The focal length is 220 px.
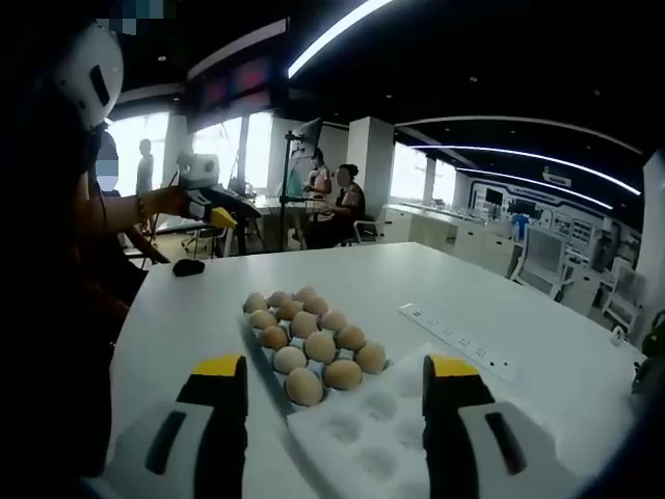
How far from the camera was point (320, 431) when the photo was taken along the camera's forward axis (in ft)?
0.517

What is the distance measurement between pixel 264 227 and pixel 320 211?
855 mm

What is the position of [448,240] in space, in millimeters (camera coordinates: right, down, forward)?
(2080, -284, 3647)

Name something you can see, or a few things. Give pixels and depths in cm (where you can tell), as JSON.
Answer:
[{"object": "blue tray", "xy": [272, 372]}, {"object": "white egg tray", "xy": [364, 442], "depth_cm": 14.7}]

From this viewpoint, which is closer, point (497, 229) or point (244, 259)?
point (244, 259)

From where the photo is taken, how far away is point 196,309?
1.185 feet

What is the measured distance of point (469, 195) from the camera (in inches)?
235.70

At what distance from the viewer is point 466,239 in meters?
2.278

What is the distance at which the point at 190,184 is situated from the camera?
360 millimetres

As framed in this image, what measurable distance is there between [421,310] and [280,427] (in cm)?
37.8

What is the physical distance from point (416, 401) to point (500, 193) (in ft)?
19.621

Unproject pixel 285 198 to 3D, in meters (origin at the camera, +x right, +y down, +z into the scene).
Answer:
(-0.438, -0.504, 1.818)

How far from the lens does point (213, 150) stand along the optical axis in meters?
3.399

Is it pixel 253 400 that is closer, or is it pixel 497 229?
pixel 253 400

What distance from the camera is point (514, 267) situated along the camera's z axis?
1.847 meters

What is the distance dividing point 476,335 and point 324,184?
89.03 inches

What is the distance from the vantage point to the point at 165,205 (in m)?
0.358

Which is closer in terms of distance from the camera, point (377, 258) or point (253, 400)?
point (253, 400)
